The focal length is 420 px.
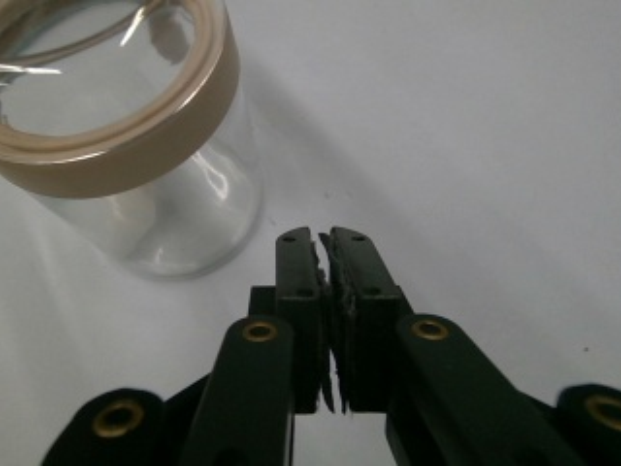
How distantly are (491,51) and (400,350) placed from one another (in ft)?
0.691

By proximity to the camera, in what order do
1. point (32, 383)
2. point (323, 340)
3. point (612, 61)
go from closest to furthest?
point (323, 340), point (32, 383), point (612, 61)

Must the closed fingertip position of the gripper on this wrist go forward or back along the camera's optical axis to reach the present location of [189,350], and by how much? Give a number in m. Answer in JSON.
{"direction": "forward", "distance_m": 0.053}

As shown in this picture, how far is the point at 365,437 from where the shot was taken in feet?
0.506

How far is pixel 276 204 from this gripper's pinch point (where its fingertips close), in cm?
8.3

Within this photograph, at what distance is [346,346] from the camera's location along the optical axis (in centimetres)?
7.9

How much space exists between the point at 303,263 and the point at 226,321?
0.300 feet

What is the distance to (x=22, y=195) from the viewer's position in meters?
0.194

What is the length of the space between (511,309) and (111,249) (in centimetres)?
16.8

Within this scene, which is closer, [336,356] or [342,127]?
[336,356]

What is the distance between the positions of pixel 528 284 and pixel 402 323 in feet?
0.418

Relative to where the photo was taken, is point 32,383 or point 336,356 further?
point 32,383

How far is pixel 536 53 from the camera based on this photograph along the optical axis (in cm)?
22.5

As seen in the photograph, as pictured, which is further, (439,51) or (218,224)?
(439,51)

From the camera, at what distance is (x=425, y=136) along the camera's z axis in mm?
205

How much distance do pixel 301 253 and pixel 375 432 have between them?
0.310 feet

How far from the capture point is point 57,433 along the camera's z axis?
153mm

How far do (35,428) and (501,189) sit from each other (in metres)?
0.216

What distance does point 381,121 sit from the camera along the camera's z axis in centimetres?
20.9

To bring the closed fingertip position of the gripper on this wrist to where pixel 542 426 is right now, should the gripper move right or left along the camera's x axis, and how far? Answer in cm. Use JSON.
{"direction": "right", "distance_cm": 2.6}

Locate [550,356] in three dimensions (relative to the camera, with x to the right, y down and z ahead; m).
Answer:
(0.091, 0.047, 0.165)

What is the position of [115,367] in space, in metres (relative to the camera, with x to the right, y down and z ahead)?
(-0.078, 0.054, 0.163)

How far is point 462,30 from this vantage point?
0.232m

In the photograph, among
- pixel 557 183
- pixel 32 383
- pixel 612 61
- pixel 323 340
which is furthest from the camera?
pixel 612 61

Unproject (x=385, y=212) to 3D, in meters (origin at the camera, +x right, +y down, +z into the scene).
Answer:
(0.033, -0.009, 0.190)

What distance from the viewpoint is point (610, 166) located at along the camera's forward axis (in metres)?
0.198

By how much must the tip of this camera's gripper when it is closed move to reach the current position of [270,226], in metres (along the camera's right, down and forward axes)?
(-0.020, -0.009, 0.075)
